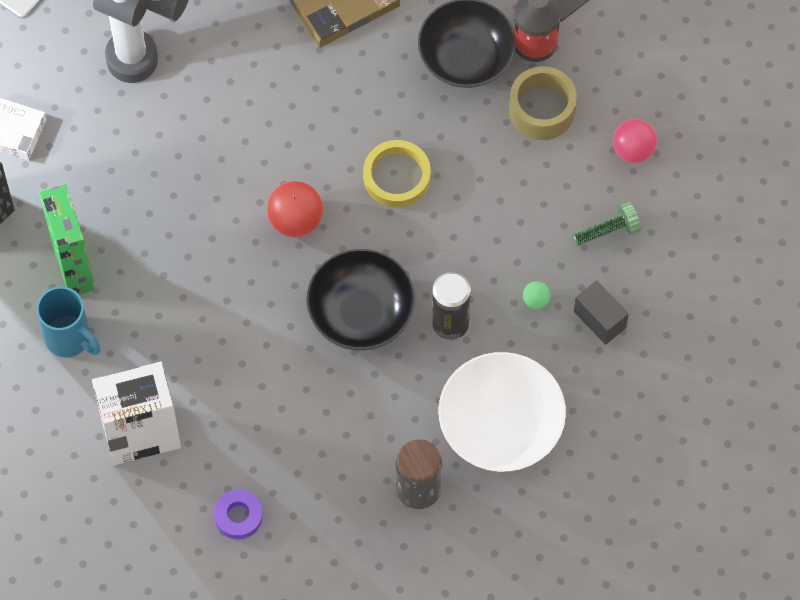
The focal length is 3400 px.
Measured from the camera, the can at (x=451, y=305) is 4.78 m away.
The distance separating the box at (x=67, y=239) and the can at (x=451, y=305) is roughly 0.55 m.
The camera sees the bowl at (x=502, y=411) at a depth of 4.86 m.
